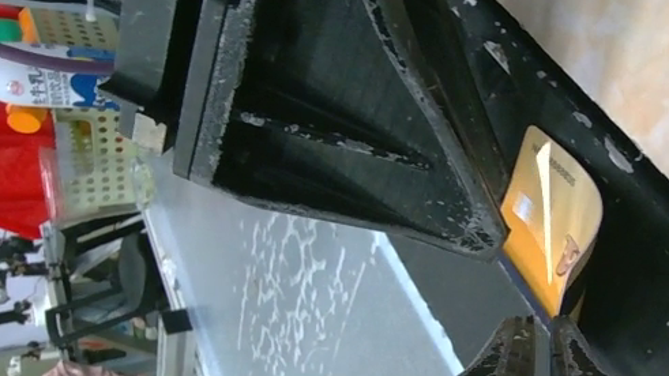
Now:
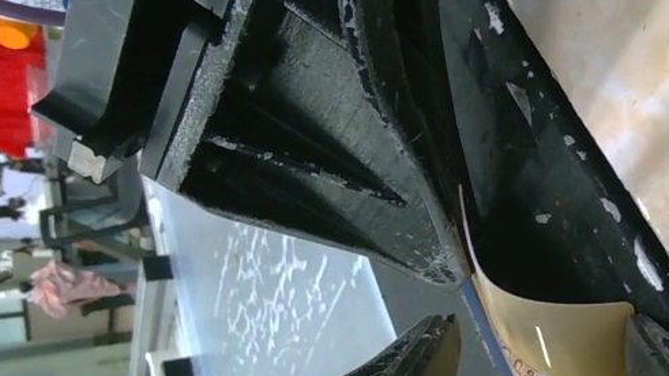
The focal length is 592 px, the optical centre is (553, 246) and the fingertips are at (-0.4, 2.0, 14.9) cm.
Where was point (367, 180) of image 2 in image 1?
[391, 145]
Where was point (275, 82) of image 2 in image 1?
[293, 57]
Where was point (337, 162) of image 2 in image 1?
[359, 132]
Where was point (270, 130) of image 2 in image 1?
[291, 107]
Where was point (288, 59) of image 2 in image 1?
[302, 31]
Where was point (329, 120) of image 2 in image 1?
[346, 90]
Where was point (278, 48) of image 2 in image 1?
[292, 22]
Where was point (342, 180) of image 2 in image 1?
[368, 147]
